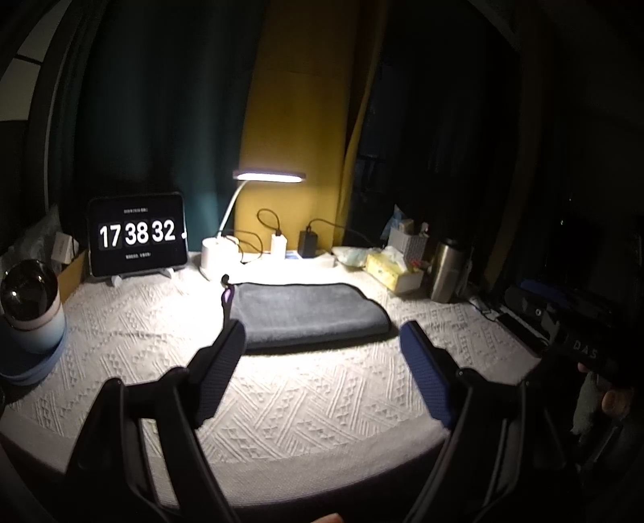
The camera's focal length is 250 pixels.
line length the surface at [381, 177] to the dark grey towel near [305, 314] ... 54 centimetres.
the surface at [281, 218] observed depth ... 65 centimetres.
distance from the surface at [298, 158] to the surface at [430, 149] ... 59 centimetres.
front-most of the surface at [298, 158], the dark grey towel near [305, 314] ... The dark grey towel near [305, 314].
the surface at [387, 363]–the surface at [522, 290] distance ... 27 centimetres.
real distance the surface at [372, 370] to the surface at [281, 218] ... 45 centimetres.
